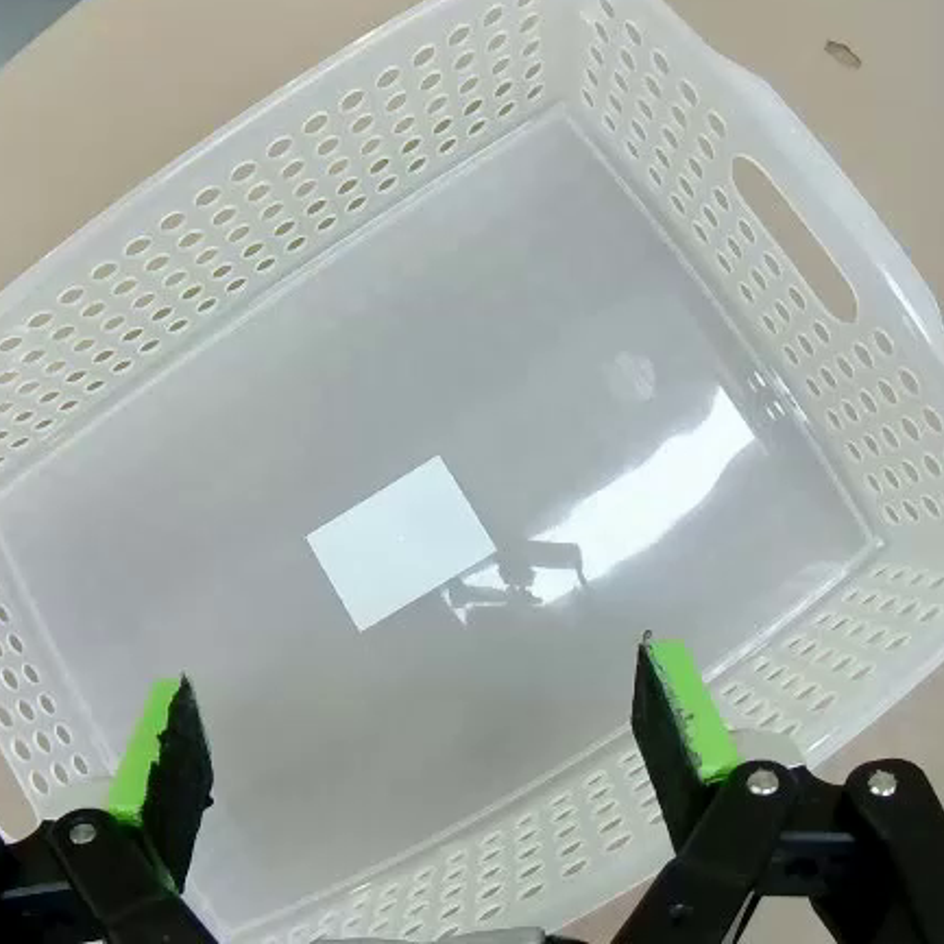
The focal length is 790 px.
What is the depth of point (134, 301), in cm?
22.3
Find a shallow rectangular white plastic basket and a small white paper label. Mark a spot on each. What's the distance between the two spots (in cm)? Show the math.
Shallow rectangular white plastic basket: at (238, 168), depth: about 20.5 cm
Small white paper label: at (393, 539), depth: about 24.5 cm
Gap in the image plane: about 11.3 cm
Depth gap = 24.5 - 20.5 = 4.0 cm
Straight-line distance = sqrt(gap in the image plane^2 + depth gap^2) = sqrt(11.3^2 + 4.0^2) = 12.0 cm
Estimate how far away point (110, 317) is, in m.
0.223
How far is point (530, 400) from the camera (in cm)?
24.6
